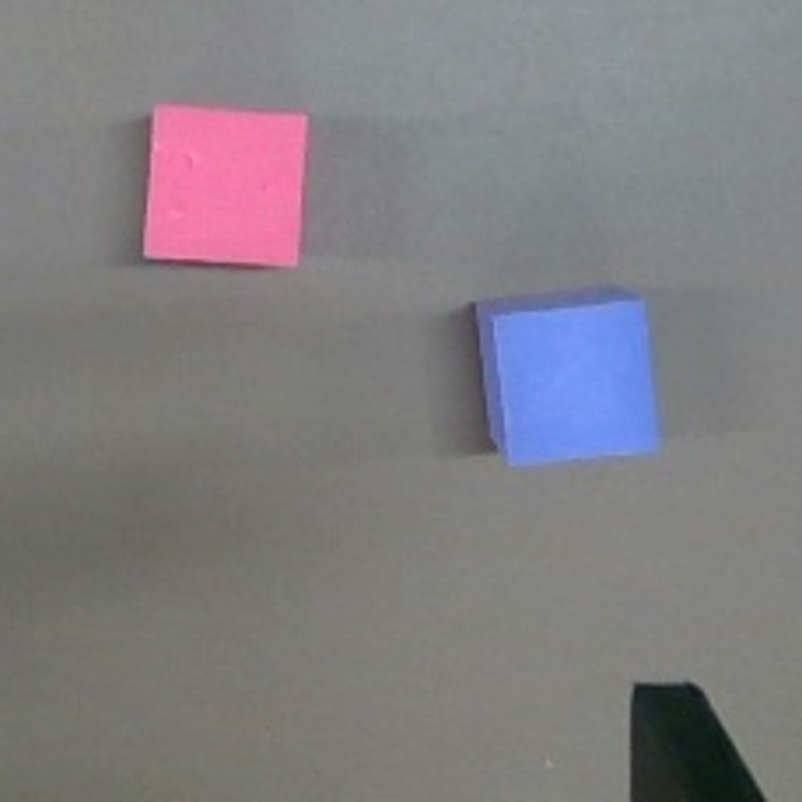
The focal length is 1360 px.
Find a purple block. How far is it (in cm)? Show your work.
Position in the image: (569, 355)
Endpoints: (484, 386), (648, 368)
Span in pixels = sqrt((648 - 484)^2 + (386 - 368)^2) = 165 px
True span: about 6.3 cm
Distance from the camera = focal length * true span / span in pixels = 1360 * 6.3 / 165 = 51.9 cm
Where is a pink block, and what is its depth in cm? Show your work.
Position in the image: (225, 162)
Endpoints: (151, 182), (301, 191)
Span in pixels = sqrt((301 - 151)^2 + (191 - 182)^2) = 150 px
True span: about 5.8 cm
Distance from the camera = focal length * true span / span in pixels = 1360 * 5.8 / 150 = 52.6 cm
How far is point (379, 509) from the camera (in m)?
0.585
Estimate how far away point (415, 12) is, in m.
0.576
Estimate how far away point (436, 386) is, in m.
0.582
